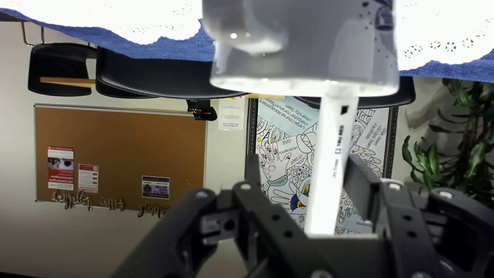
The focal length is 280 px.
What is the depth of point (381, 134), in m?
2.56
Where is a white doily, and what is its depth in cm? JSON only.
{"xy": [445, 27], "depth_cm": 28.6}
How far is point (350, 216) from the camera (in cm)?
268.8
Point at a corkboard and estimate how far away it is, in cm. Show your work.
Pixel: (139, 144)
Edges: (115, 198), (121, 111)
Size in the image = √((121 − 115)² + (198 − 111)²) = 87 px
Actual size ≈ 93.1 cm
Depth = focal length × actual size / size in the image = 280 × 93.1 / 87 = 299.6 cm
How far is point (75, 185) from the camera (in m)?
3.07
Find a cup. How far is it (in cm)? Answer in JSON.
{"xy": [306, 47], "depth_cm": 10.5}
